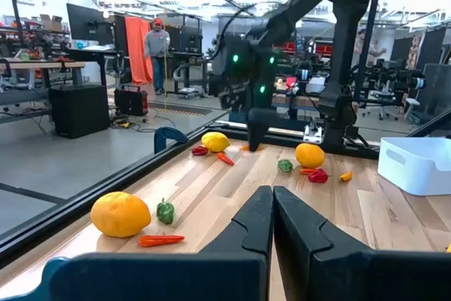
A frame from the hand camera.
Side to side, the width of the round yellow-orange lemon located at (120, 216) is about 0.072 m.
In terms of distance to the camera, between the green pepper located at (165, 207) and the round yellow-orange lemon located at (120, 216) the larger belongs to the green pepper.
